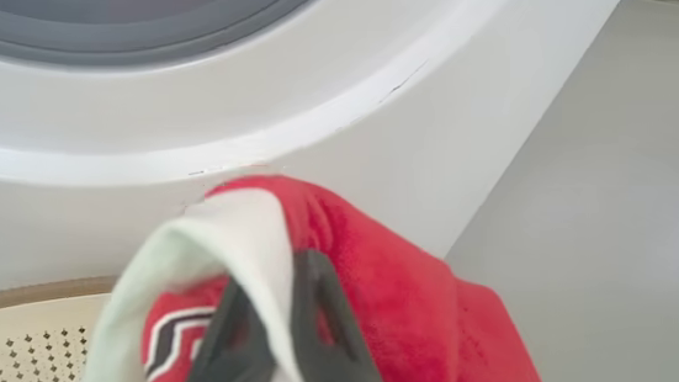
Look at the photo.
Point (327, 138) sits 37.8 cm from the camera.
From the viewpoint of this photo, point (566, 234) is 78.8 cm away.
From point (658, 58) to point (65, 316) it is 115.5 cm.
Of point (54, 86) and point (658, 58), the one sitting further away is point (658, 58).
The difference in camera distance, point (5, 365) minus point (57, 85), is 9.8 cm.
Along the camera's viewing axis, point (65, 316) is 42.1 cm out.
The direct distance between point (566, 234) and point (54, 86) works out to 65.2 cm.
Straight-line distance, point (57, 85) to point (327, 138): 16.0 cm.
